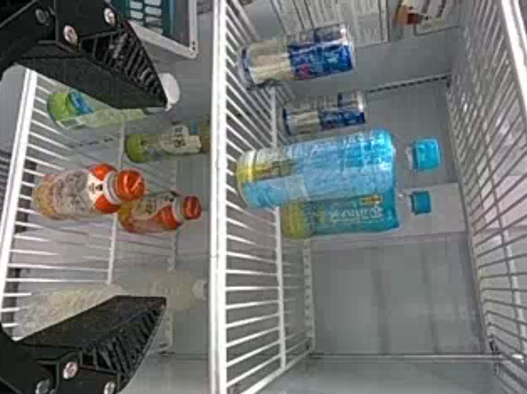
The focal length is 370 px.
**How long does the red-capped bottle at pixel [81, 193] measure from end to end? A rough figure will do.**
Around 0.14 meters

